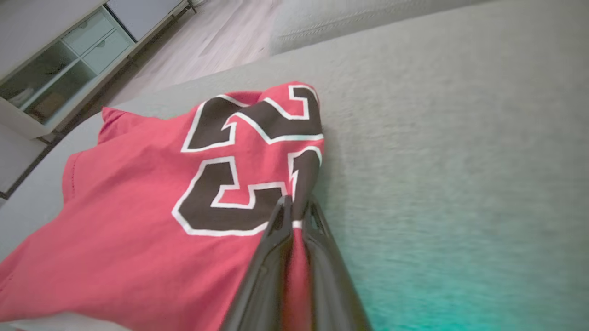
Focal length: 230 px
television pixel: Not in this picture
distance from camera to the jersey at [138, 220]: 0.114m
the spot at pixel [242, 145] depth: 0.110m
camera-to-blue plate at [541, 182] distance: Not in this picture
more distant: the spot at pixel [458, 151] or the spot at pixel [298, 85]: The spot at pixel [298, 85]
